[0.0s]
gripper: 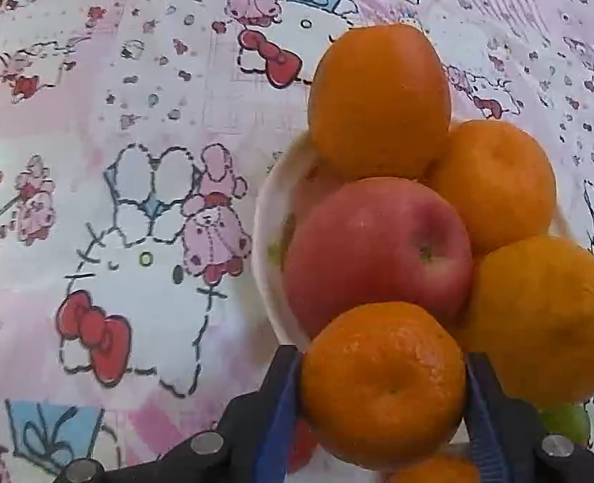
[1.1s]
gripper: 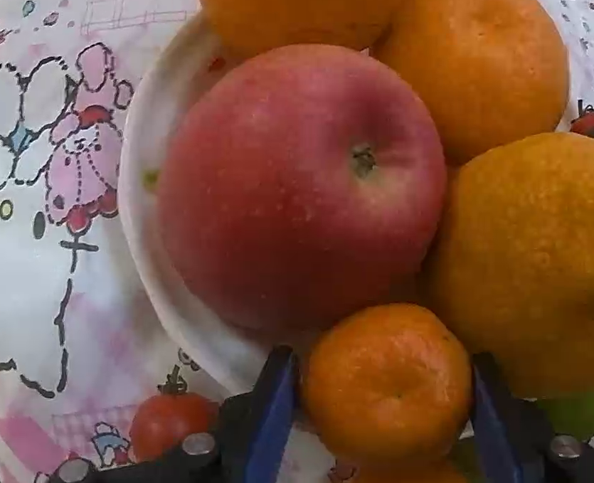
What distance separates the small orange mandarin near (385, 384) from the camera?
9.7 centimetres
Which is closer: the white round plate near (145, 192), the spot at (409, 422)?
The spot at (409, 422)
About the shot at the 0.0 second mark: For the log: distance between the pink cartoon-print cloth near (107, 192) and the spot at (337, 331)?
17.2 centimetres
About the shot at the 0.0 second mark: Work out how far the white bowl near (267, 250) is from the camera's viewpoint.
20.8 centimetres
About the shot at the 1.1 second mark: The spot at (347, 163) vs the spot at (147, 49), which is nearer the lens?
The spot at (347, 163)
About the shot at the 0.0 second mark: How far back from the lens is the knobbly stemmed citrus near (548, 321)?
14.3 centimetres
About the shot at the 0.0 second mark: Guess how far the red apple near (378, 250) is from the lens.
16.3 centimetres
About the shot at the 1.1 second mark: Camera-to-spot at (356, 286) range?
10.6 centimetres
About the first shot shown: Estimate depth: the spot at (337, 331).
10.9 centimetres
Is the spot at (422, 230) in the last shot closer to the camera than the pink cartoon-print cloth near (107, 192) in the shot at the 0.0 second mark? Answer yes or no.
Yes
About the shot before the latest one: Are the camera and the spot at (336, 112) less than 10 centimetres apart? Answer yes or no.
No
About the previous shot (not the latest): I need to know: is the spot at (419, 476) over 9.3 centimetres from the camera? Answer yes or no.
Yes
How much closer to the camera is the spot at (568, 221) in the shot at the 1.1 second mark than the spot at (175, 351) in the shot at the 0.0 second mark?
10.7 centimetres
